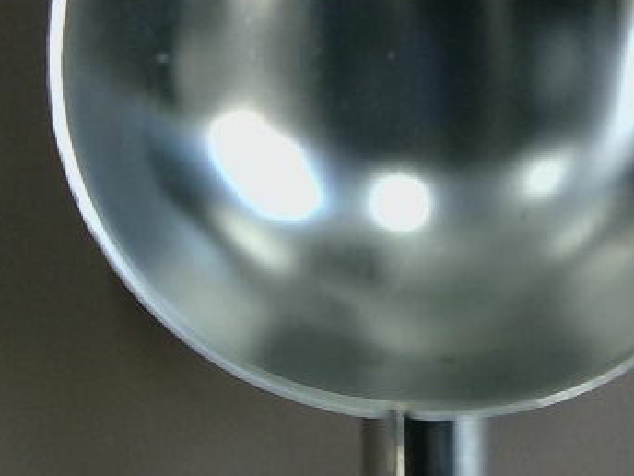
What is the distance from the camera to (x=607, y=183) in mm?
133

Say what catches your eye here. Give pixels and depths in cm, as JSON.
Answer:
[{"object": "scoop", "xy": [426, 69], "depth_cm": 13.4}]

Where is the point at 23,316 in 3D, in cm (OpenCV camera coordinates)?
(-5.6, 1.5, 16.6)

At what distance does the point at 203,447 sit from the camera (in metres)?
0.174

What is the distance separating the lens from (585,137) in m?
0.133

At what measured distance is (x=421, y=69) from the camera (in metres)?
0.134

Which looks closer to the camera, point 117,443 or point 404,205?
point 404,205

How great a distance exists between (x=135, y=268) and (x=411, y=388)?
4.1 centimetres

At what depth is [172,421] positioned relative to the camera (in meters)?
0.172

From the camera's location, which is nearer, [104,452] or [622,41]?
[622,41]

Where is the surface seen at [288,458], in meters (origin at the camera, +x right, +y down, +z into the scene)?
(-0.006, 0.044, 0.174)

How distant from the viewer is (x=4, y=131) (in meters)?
0.156

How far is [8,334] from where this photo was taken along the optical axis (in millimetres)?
167

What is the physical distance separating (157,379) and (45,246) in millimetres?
34

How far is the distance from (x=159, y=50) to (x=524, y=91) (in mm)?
57

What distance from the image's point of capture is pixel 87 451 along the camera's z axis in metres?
0.174

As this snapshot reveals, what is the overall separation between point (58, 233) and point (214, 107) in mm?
50
